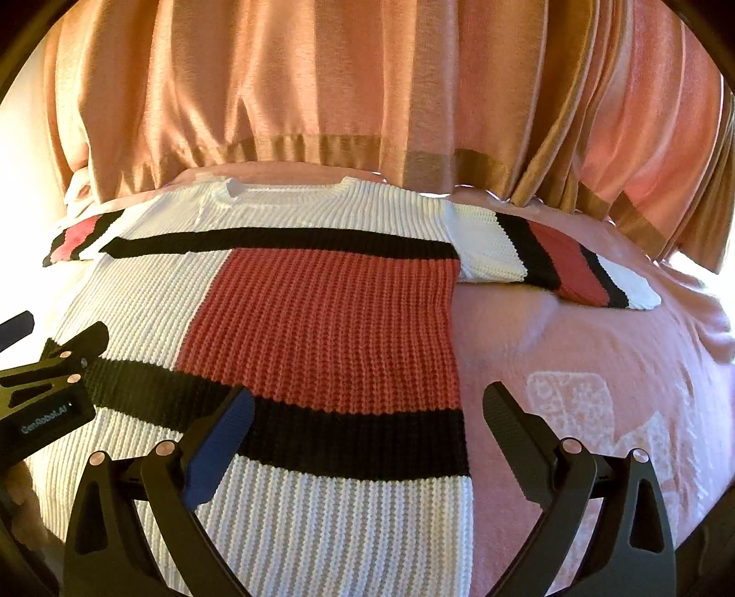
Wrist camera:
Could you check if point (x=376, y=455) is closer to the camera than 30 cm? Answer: Yes
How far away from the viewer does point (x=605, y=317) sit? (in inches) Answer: Around 11.1 in
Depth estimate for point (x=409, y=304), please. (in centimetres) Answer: Around 24.9 cm
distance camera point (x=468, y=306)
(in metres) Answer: Around 0.272 m
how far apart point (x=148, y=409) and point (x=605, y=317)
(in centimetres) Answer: Around 50.4 cm
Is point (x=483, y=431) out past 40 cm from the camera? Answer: No
